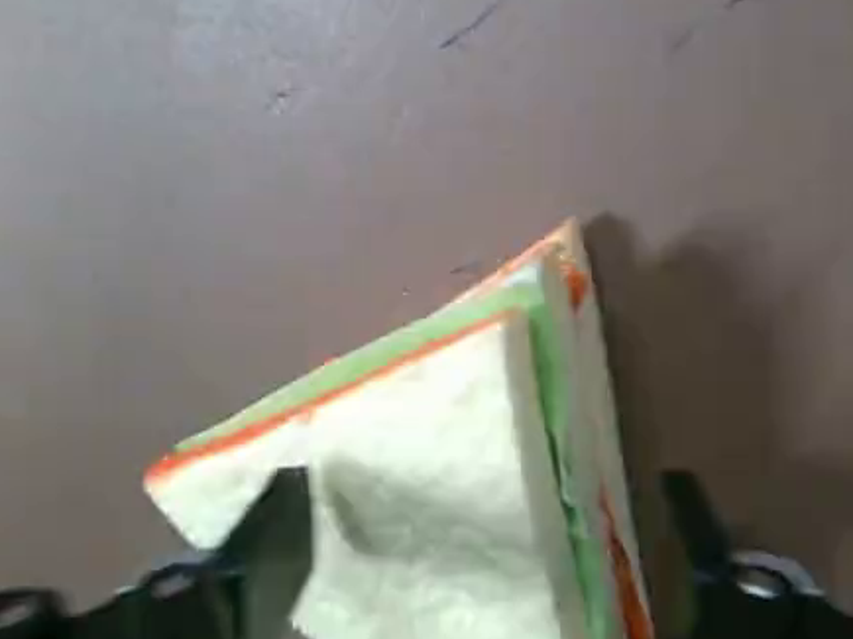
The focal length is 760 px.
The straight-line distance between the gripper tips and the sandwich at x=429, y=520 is 18mm.
